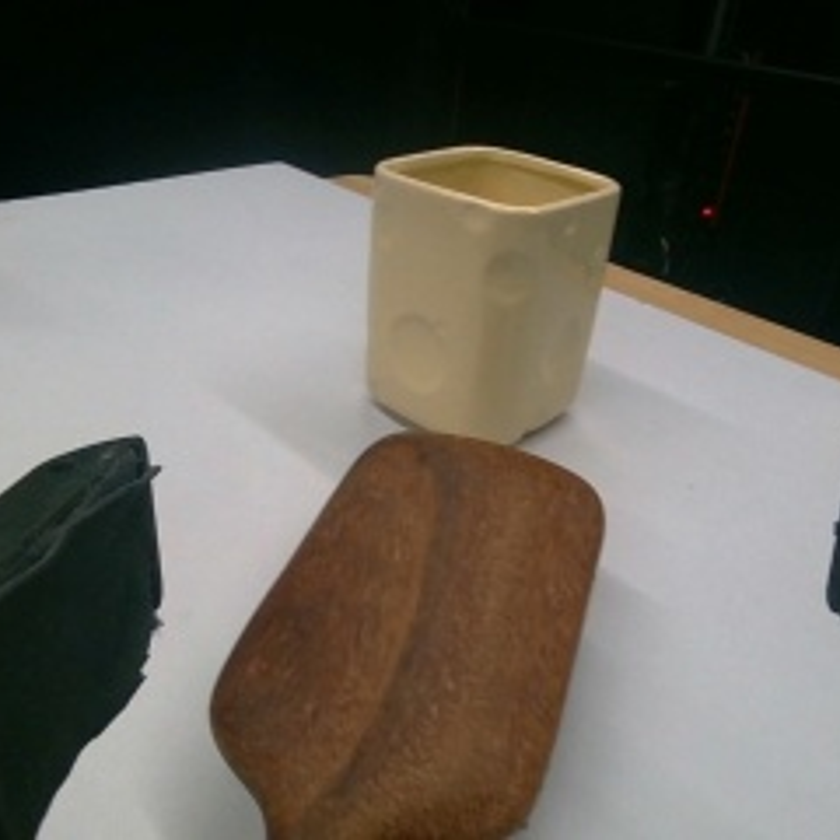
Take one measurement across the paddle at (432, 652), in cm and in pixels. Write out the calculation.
True size ~ 7.9 cm
Opposite edges: (258, 612), (565, 684)
Apparent size = sqrt((565 - 258)**2 + (684 - 612)**2) = 315 px
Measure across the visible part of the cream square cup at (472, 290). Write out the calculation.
True size ~ 9.6 cm
Opposite edges: (368, 271), (592, 312)
Apparent size = sqrt((592 - 368)**2 + (312 - 271)**2) = 228 px
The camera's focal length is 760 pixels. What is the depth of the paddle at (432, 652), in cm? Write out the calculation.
Depth = focal length * true size / apparent size = 760 * 7.9 / 315 = 19.1 cm
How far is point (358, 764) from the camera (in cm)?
16.0
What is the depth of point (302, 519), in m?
0.285
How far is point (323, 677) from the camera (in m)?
0.176
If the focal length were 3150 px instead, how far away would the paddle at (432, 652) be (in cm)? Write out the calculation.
Depth = focal length * true size / apparent size = 3150 * 7.9 / 315 = 79.0 cm
